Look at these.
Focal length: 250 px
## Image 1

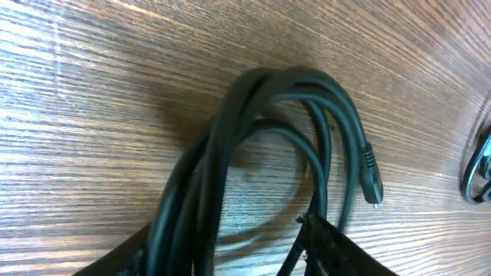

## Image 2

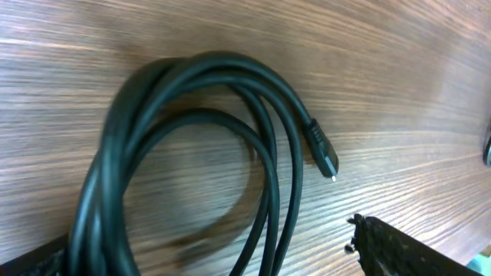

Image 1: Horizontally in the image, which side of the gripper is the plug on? right
